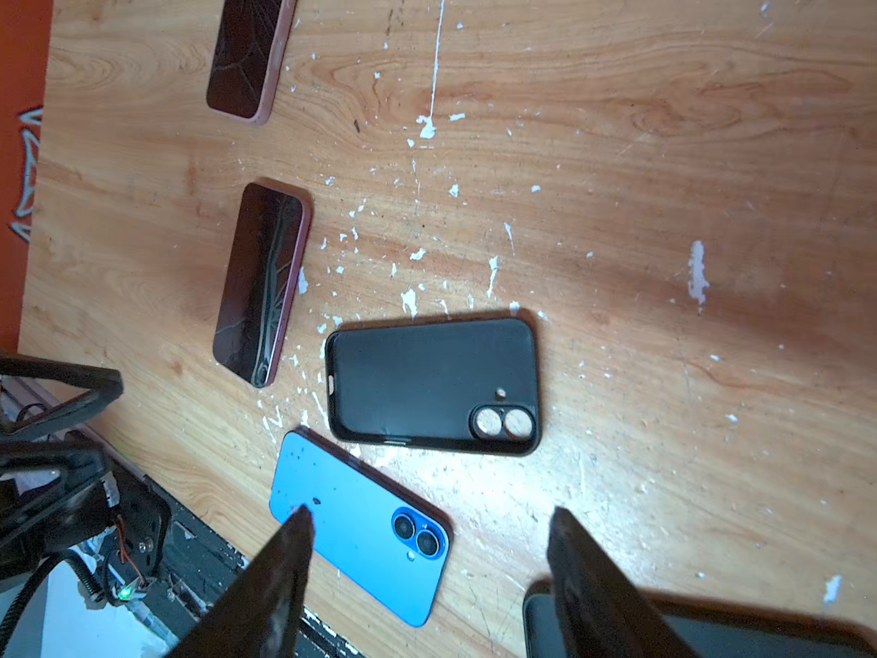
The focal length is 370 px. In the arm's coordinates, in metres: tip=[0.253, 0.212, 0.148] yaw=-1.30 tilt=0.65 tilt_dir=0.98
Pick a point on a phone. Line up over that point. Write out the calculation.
Phone: pixel (382, 538)
Spot straight below the gripper: (528, 414)
Offset right in the image ≈ -0.098 m
Offset up in the image ≈ -0.086 m
Image right, in the arm's axes = (cos(yaw), sin(yaw)) = (cos(-1.30), sin(-1.30)) = (0.267, -0.964)
Image up, in the arm's axes = (-sin(yaw), cos(yaw)) = (0.964, 0.267)
Move = offset right × image right + offset up × image up = -0.098 × (0.267, -0.964) + (-0.086) × (0.964, 0.267) = (-0.109, 0.072) m
New position = tip + move = (0.253, 0.212) + (-0.109, 0.072) = (0.144, 0.284) m
Distance to move = √((-0.109)² + 0.072²) = 0.131 m
Lined up already (within 0.02 m)? 0.131 ≥ 0.02, so no
